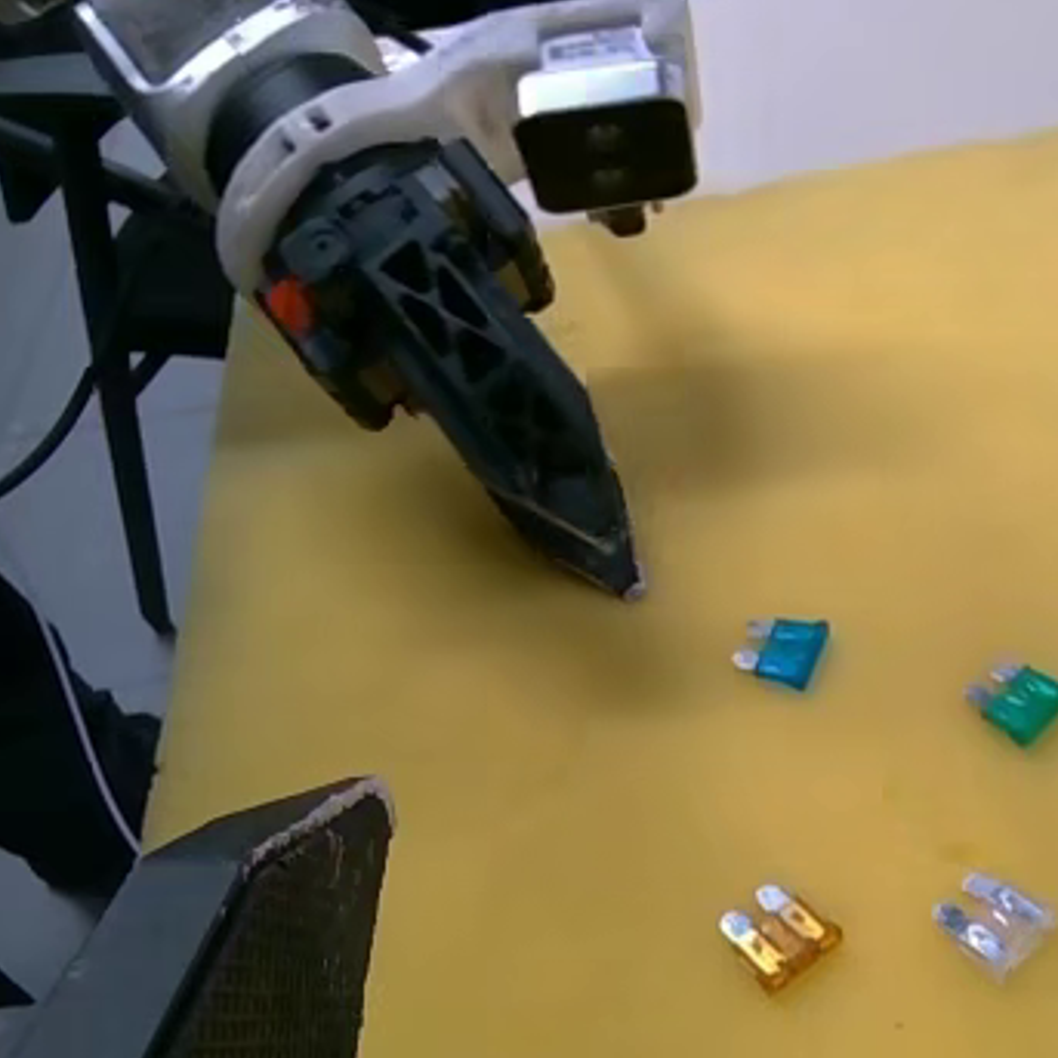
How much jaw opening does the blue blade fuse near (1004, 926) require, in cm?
1.8 cm
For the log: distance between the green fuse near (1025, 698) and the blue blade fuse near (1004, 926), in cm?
5.4 cm
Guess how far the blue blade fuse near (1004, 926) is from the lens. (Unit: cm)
23.4 cm
